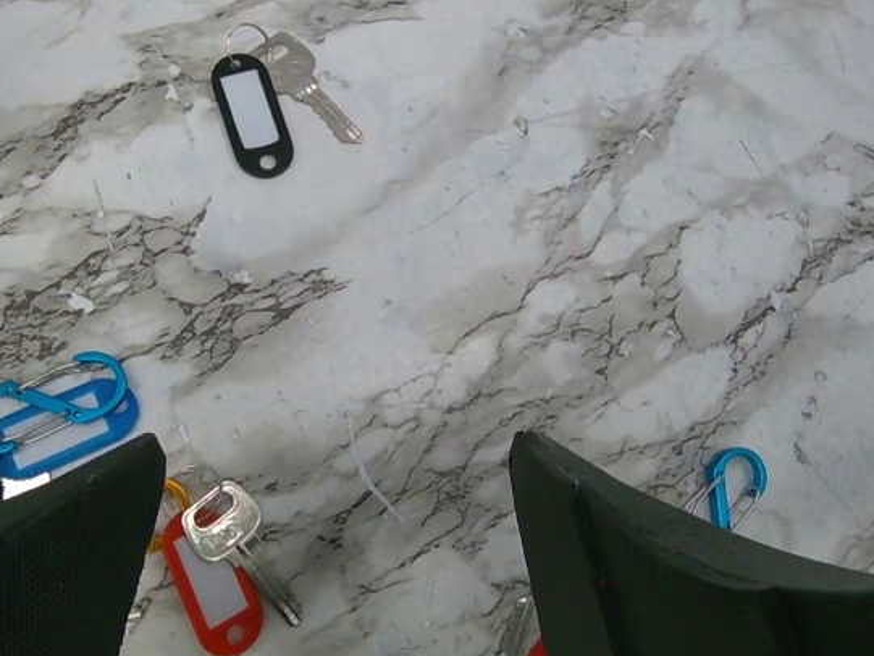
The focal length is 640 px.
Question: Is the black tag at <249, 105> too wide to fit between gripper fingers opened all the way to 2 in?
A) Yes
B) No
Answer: B

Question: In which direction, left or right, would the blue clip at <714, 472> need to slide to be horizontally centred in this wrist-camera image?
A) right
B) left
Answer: B

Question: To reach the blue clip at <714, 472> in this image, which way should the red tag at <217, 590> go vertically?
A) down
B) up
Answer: B

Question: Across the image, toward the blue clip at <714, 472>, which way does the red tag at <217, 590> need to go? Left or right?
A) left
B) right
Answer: B

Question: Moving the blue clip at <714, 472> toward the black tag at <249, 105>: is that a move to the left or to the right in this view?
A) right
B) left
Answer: B

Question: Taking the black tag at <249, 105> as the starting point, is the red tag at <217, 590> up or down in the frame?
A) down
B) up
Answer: A

